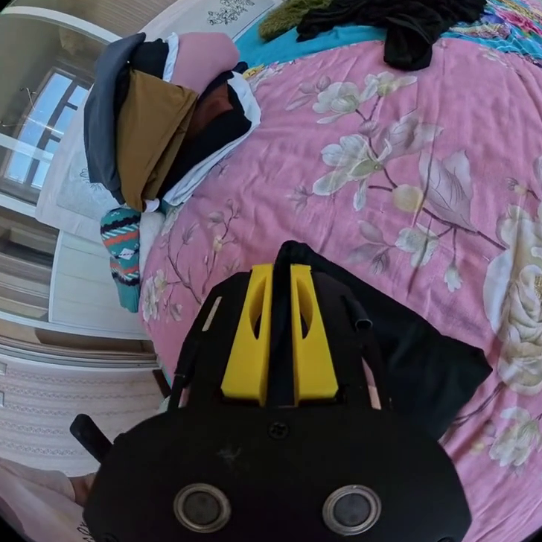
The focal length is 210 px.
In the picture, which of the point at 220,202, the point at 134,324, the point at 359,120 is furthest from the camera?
the point at 134,324

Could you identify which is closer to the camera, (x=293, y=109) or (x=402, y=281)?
(x=402, y=281)

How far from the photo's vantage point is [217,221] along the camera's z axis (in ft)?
1.17

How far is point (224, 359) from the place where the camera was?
68 millimetres

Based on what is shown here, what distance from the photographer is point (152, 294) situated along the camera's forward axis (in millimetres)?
471

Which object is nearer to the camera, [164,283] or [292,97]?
[292,97]

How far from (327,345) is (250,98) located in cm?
53.4

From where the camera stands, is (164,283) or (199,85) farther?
(164,283)

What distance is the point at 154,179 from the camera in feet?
1.07

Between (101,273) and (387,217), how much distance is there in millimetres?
1450

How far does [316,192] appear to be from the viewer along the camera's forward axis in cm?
25.0

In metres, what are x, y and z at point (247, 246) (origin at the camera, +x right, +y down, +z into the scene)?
(-0.034, -0.035, 0.299)

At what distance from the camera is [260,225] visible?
292mm

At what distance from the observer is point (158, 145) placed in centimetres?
27.6

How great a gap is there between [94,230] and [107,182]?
0.77m

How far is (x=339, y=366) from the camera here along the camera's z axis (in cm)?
6.4

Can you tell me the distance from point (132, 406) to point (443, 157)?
183.5 cm

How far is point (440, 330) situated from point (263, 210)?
26.4 centimetres

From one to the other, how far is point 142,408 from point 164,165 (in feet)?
5.21

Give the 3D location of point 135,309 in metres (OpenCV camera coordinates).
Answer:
(-0.413, 0.118, 0.559)

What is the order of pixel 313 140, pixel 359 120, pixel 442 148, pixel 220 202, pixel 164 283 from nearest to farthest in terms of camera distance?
1. pixel 442 148
2. pixel 359 120
3. pixel 313 140
4. pixel 220 202
5. pixel 164 283

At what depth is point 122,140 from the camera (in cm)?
26.4

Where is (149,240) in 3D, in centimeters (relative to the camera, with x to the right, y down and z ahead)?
(-34.6, -8.6, 53.4)
